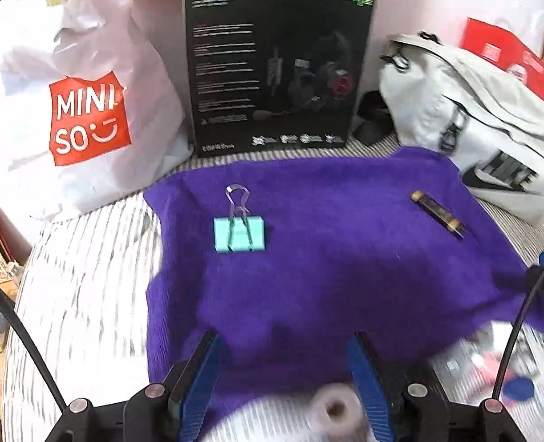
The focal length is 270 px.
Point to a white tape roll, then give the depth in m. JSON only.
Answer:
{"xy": [335, 410], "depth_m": 0.125}

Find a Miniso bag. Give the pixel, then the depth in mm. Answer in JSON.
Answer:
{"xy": [81, 105], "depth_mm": 183}

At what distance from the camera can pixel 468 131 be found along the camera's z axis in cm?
26.5

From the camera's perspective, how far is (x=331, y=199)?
287 mm

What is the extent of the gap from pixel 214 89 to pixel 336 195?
0.185 metres

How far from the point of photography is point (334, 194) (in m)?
0.290

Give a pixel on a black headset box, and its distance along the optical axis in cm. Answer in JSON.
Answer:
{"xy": [277, 70], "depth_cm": 28.3}

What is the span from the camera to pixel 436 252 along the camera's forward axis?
0.786ft

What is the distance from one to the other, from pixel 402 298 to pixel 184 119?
0.314m

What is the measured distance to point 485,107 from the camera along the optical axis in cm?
26.0

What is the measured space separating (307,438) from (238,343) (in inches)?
3.24

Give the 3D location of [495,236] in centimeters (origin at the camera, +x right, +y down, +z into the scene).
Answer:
(24.3, 0.5, 22.6)

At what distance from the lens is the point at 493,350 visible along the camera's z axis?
0.488ft

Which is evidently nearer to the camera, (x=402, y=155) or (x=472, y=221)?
(x=472, y=221)

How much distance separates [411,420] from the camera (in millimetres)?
52

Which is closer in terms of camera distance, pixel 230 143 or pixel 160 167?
pixel 160 167

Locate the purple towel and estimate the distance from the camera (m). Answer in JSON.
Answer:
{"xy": [326, 279], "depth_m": 0.215}

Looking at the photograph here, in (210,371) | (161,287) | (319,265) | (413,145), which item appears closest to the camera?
(210,371)

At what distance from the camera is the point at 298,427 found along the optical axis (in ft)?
0.451

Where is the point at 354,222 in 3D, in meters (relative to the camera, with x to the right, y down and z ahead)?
(0.082, 0.000, 0.263)

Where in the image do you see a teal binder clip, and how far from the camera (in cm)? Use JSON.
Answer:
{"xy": [239, 233], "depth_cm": 23.2}

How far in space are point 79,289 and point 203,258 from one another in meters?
0.131
